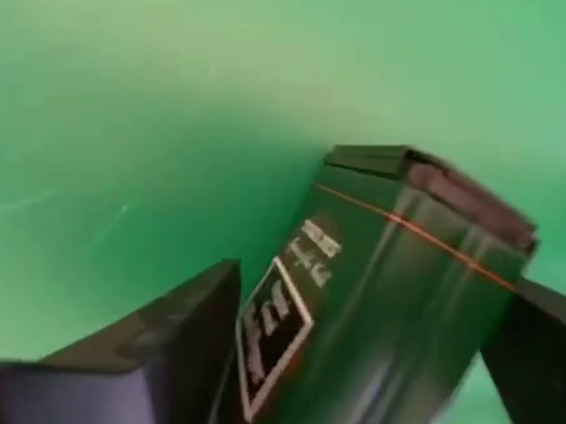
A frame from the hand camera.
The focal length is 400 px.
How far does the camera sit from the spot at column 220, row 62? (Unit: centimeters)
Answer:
12.2
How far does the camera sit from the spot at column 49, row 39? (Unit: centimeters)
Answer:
11.7
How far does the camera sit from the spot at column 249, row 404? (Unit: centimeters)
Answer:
8.1
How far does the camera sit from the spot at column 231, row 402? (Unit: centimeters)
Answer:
8.8
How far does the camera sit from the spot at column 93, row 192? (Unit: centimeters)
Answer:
12.6
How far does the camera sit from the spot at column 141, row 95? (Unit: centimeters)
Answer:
12.2
